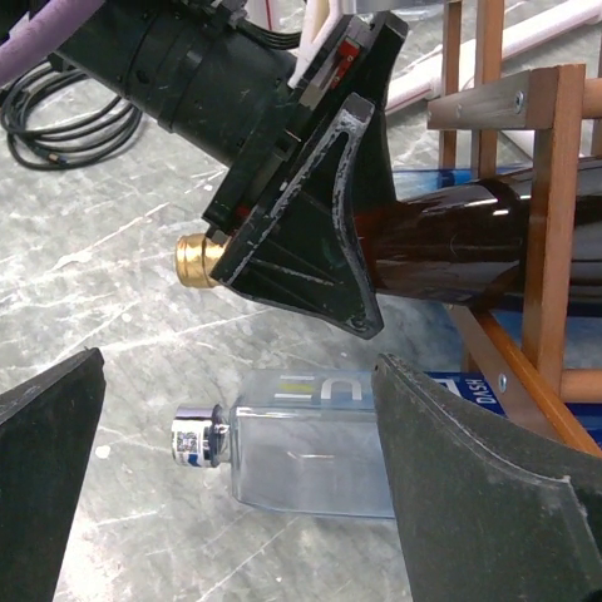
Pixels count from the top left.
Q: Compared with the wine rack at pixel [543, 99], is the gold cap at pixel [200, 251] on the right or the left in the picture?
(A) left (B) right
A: (A) left
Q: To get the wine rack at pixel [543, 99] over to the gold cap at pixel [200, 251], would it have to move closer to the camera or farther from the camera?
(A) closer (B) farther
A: (B) farther
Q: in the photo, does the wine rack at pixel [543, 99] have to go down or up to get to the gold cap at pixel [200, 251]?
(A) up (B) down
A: (B) down
